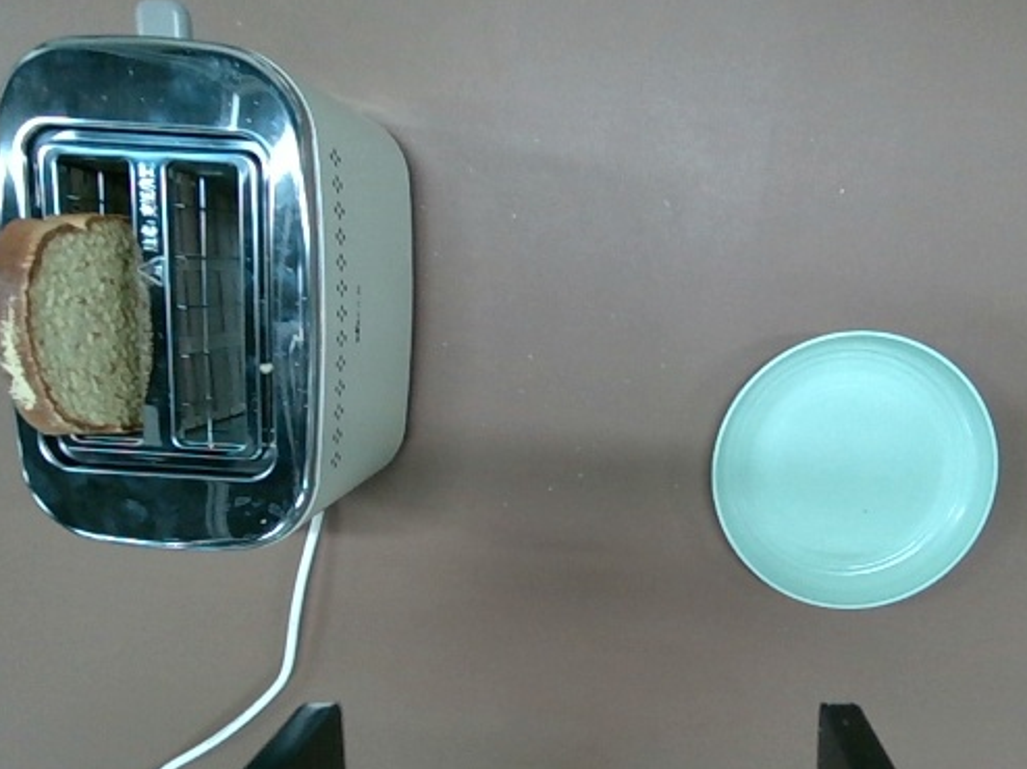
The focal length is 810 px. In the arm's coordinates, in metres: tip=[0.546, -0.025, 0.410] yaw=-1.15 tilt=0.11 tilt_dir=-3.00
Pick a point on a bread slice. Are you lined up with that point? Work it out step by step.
Bread slice: pixel (71, 314)
Where the gripper would land: (637, 391)
Offset right in the image ≈ -0.253 m
Offset up in the image ≈ 0.074 m
Image right, in the arm's axes = (cos(yaw), sin(yaw)) = (cos(-1.15), sin(-1.15)) = (0.408, -0.913)
Image up, in the arm's axes = (-sin(yaw), cos(yaw)) = (0.913, 0.408)
Move = offset right * image right + offset up * image up = -0.253 * (0.408, -0.913) + 0.074 * (0.913, 0.408) = (-0.036, 0.261) m
Goal = tip + move = (0.546, -0.025) + (-0.036, 0.261) = (0.510, 0.236) m
Distance to move = sqrt((-0.036)^2 + 0.261^2) = 0.263 m
Lined up (within 0.02 m)? 0.263 >= 0.02, so no
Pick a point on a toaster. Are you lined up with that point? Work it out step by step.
Toaster: pixel (265, 198)
Where the gripper would land: (637, 391)
Offset right in the image ≈ -0.169 m
Offset up in the image ≈ 0.125 m
Image right, in the arm's axes = (cos(yaw), sin(yaw)) = (cos(-1.15), sin(-1.15)) = (0.408, -0.913)
Image up, in the arm's axes = (-sin(yaw), cos(yaw)) = (0.913, 0.408)
Move = offset right * image right + offset up * image up = -0.169 * (0.408, -0.913) + 0.125 * (0.913, 0.408) = (0.045, 0.205) m
Goal = tip + move = (0.546, -0.025) + (0.045, 0.205) = (0.591, 0.180) m
Distance to move = sqrt(0.045^2 + 0.205^2) = 0.210 m
Lined up (within 0.02 m)? 0.210 >= 0.02, so no
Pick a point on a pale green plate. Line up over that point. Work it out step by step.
Pale green plate: pixel (857, 447)
Where the gripper would land: (637, 391)
Offset right in the image ≈ 0.156 m
Offset up in the image ≈ -0.043 m
Image right, in the arm's axes = (cos(yaw), sin(yaw)) = (cos(-1.15), sin(-1.15)) = (0.408, -0.913)
Image up, in the arm's axes = (-sin(yaw), cos(yaw)) = (0.913, 0.408)
Move = offset right * image right + offset up * image up = 0.156 * (0.408, -0.913) + (-0.043) * (0.913, 0.408) = (0.024, -0.160) m
Goal = tip + move = (0.546, -0.025) + (0.024, -0.160) = (0.570, -0.185) m
Distance to move = sqrt(0.024^2 + (-0.160)^2) = 0.162 m
Already lined up (within 0.02 m)? 0.162 >= 0.02, so no
